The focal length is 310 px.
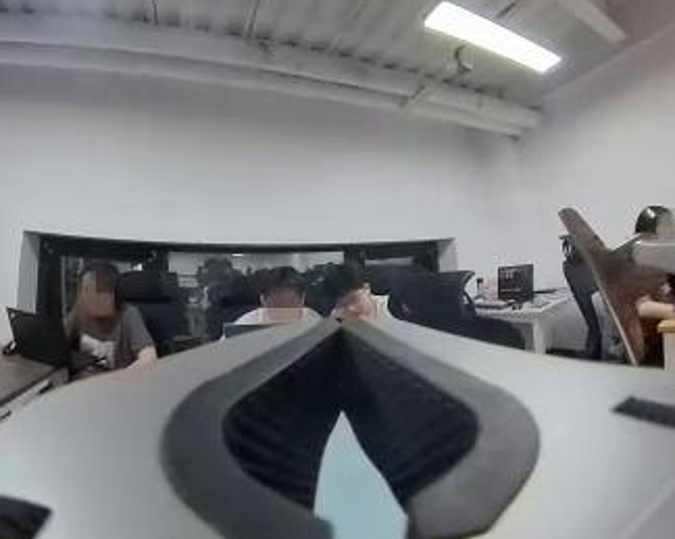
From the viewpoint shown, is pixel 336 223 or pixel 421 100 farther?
pixel 336 223

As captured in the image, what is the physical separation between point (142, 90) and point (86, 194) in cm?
89.8

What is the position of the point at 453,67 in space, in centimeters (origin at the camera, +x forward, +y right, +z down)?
(204.1, 95.4, -152.5)

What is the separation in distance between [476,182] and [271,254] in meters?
2.276

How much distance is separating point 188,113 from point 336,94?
1.152 m

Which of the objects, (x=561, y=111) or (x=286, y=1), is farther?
(x=561, y=111)

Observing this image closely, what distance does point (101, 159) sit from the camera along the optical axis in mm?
1780

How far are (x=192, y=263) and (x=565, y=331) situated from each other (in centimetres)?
321.6

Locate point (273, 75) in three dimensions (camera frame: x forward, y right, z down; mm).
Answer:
(1798, -430, -1283)

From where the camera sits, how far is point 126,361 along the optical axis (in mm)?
1399

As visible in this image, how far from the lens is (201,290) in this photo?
224.9cm

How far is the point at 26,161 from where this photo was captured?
5.012 ft

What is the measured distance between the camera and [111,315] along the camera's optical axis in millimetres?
1418

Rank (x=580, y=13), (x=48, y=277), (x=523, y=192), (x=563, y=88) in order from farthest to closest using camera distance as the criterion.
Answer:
1. (x=523, y=192)
2. (x=563, y=88)
3. (x=48, y=277)
4. (x=580, y=13)

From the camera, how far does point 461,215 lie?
305.6 centimetres

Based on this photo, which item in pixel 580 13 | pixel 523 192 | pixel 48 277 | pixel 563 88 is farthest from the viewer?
pixel 523 192

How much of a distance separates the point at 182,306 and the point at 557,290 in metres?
2.974

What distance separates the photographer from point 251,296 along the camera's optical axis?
6.486 ft

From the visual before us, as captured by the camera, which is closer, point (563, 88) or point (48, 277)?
point (48, 277)

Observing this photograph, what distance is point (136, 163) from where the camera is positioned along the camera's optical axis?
1888 mm

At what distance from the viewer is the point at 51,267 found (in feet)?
6.110

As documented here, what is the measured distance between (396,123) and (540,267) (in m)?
2.044

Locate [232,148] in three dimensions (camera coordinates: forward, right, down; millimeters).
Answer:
(2163, -804, -884)
